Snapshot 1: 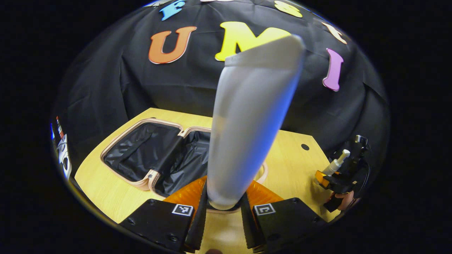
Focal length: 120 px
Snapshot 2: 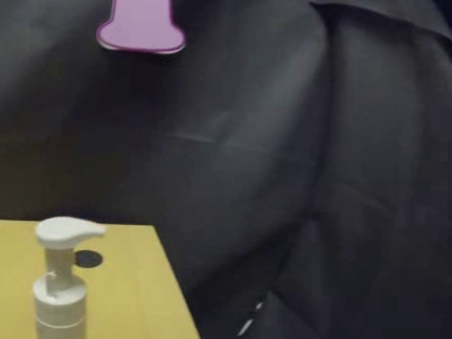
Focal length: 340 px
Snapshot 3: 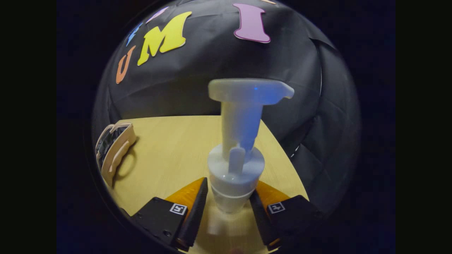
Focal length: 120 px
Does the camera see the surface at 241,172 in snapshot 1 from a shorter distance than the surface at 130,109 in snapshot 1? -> yes
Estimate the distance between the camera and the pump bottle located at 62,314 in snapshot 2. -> 20.5 cm
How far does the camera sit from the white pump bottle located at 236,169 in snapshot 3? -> 7.8 cm
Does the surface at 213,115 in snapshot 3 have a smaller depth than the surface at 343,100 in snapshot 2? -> yes
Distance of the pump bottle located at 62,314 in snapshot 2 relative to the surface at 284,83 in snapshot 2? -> 70.0 cm
